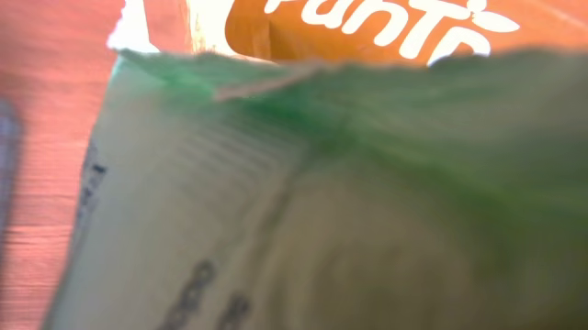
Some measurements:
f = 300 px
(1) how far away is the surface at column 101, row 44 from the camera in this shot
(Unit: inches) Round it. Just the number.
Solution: 17
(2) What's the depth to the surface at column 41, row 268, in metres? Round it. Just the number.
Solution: 0.37
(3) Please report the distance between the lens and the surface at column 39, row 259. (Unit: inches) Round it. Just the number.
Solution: 15
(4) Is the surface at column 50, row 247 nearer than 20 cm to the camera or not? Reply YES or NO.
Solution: NO
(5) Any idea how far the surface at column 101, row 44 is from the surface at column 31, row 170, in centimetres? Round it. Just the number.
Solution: 20
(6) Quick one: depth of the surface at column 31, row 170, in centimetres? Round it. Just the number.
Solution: 38
